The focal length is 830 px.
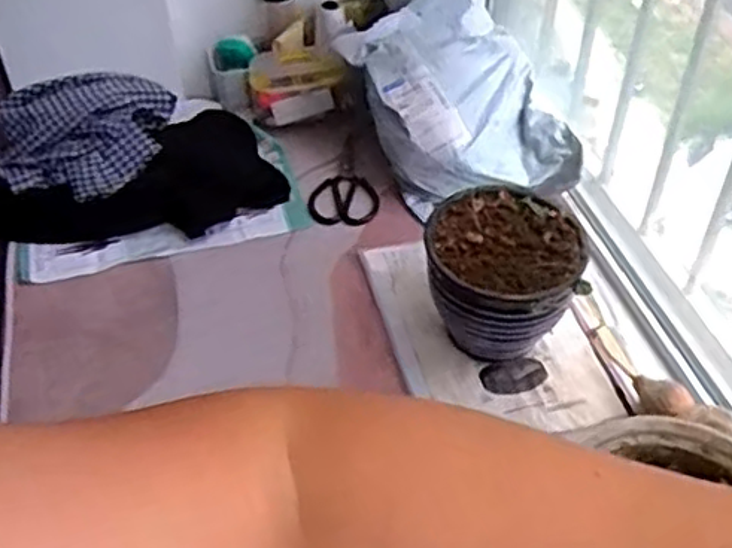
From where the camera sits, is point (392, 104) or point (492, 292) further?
point (392, 104)

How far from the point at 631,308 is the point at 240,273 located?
52.5 cm

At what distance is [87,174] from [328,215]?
1.095 feet

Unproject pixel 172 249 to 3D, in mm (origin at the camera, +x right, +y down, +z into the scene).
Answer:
(-259, -35, 1138)

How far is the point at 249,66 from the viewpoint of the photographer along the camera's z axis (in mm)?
1254

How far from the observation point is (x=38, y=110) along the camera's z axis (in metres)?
1.20

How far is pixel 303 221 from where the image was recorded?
1.18 m

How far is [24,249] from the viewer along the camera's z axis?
3.748 feet

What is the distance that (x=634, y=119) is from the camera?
114.7 cm

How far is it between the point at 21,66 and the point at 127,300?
45.3 cm

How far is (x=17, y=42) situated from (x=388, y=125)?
1.878 feet

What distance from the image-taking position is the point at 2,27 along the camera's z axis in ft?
3.96

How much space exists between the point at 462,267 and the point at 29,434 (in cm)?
66.8

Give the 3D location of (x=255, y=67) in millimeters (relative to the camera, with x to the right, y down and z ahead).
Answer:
(-165, -311, 1238)

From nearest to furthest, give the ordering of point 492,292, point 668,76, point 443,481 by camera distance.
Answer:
1. point 443,481
2. point 492,292
3. point 668,76

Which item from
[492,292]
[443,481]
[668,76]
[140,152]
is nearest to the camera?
[443,481]

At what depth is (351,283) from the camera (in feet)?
3.71

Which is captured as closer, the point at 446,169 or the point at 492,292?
the point at 492,292

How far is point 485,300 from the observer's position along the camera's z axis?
0.90 m

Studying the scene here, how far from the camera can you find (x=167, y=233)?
1.14 metres

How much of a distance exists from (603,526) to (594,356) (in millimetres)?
751

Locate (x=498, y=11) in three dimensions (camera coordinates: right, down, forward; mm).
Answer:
(219, -434, 1326)

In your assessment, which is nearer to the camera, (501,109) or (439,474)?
(439,474)
